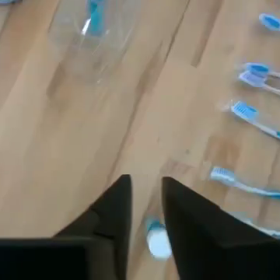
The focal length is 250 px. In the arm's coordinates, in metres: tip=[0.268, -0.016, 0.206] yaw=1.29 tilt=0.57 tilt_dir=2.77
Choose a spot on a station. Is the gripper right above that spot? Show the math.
Station: pixel (89, 43)
Spot straight below the gripper: (123, 195)
Offset right in the image: about -0.047 m
Offset up in the image: about 0.201 m
Image right, in the arm's axes = (cos(yaw), sin(yaw)) = (cos(1.29), sin(1.29)) = (0.277, 0.961)
Image up, in the arm's axes = (-sin(yaw), cos(yaw)) = (-0.961, 0.277)
Move = offset right * image right + offset up * image up = -0.047 * (0.277, 0.961) + 0.201 * (-0.961, 0.277) = (-0.206, 0.011) m
New position = tip + move = (0.268, -0.016) + (-0.206, 0.011) = (0.062, -0.005) m
Length of the move = sqrt((-0.206)^2 + 0.011^2) = 0.206 m
Lined up (within 0.02 m)? 0.206 >= 0.02, so no
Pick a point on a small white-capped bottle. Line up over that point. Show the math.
Small white-capped bottle: pixel (157, 241)
Spot straight below the gripper: (123, 195)
Offset right in the image: about 0.024 m
Offset up in the image: about -0.041 m
Image right, in the arm's axes = (cos(yaw), sin(yaw)) = (cos(1.29), sin(1.29)) = (0.277, 0.961)
Image up, in the arm's axes = (-sin(yaw), cos(yaw)) = (-0.961, 0.277)
Move = offset right * image right + offset up * image up = 0.024 * (0.277, 0.961) + (-0.041) * (-0.961, 0.277) = (0.046, 0.012) m
New position = tip + move = (0.268, -0.016) + (0.046, 0.012) = (0.314, -0.004) m
Length of the move = sqrt(0.046^2 + 0.012^2) = 0.048 m
Already lined up (within 0.02 m)? 0.048 >= 0.02, so no
